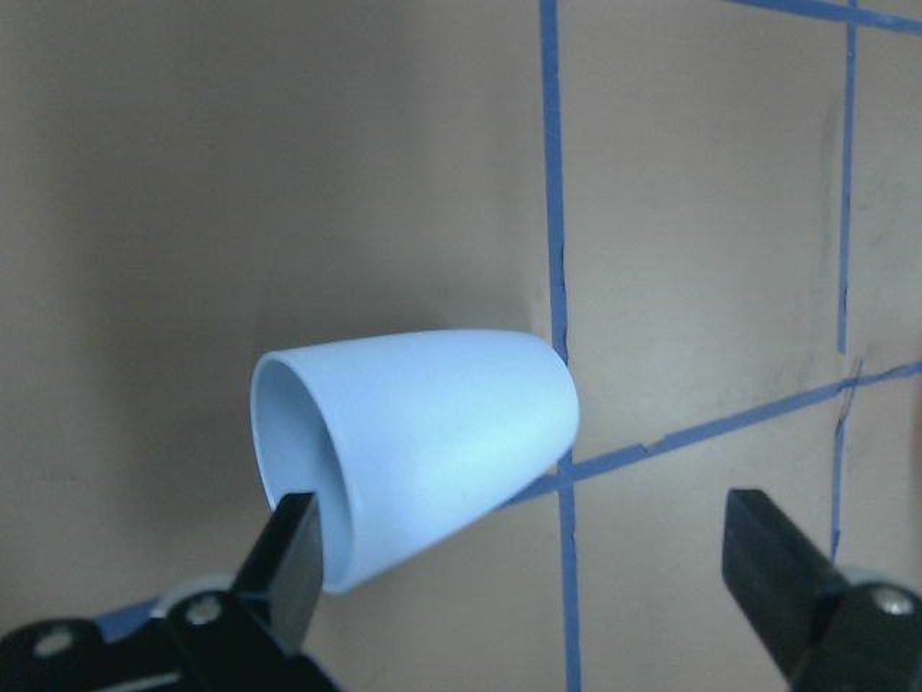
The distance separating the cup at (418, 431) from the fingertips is 6 cm.
